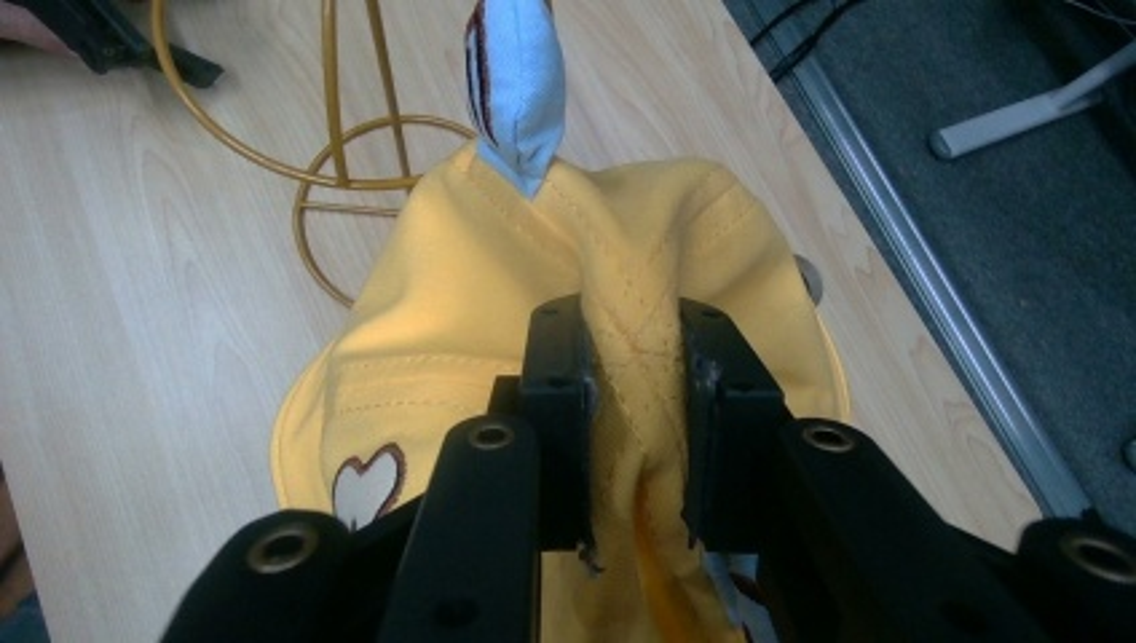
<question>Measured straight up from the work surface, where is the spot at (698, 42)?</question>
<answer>0.0 cm</answer>
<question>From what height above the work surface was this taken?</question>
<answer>39.1 cm</answer>
